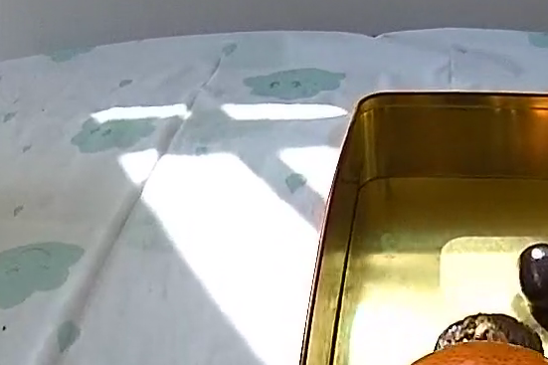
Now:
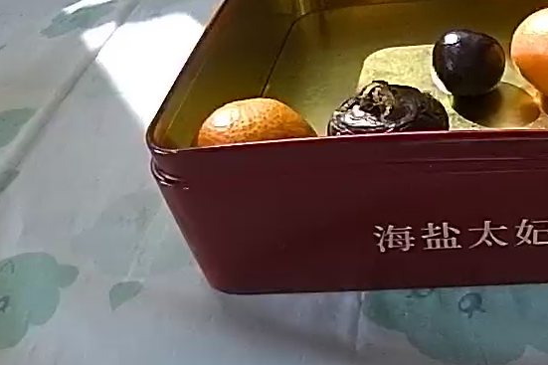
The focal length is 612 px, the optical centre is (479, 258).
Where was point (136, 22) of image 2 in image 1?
[180, 154]
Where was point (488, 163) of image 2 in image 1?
out of view
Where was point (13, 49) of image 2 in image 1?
[41, 155]
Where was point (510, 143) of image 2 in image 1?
out of view
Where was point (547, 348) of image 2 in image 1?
out of view
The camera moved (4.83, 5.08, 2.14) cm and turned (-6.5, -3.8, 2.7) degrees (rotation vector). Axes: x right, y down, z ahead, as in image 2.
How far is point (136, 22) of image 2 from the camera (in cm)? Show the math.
In image 1: (180, 154)
Lens distortion: too large to triangulate
Depth ≈ 29.8 cm
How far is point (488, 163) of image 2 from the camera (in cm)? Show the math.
In image 1: out of view, so can't triangulate
Depth ≈ 13.6 cm
